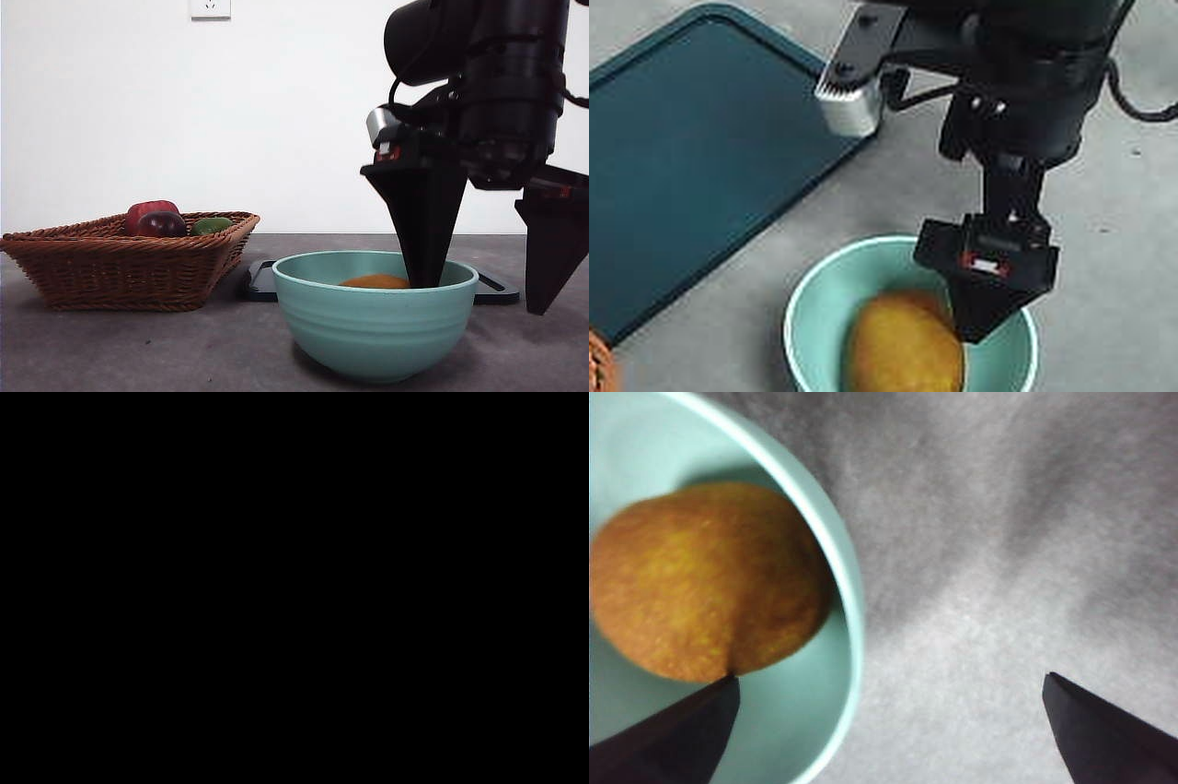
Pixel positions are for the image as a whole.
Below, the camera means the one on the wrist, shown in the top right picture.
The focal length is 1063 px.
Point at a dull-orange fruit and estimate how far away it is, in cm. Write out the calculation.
Location: (904, 362)
Edge pixels: (843, 360), (962, 360)
Apparent size = 962 - 843 = 119 px
Actual size ≈ 5.8 cm
Depth = focal length · actual size / apparent size = 1063 · 5.8 / 119 = 51.8 cm
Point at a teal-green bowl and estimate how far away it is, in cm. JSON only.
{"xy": [820, 381], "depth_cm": 52.7}
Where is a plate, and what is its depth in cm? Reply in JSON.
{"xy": [641, 154], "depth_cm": 63.3}
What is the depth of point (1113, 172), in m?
0.66
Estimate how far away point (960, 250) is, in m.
0.49
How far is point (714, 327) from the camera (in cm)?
56.0
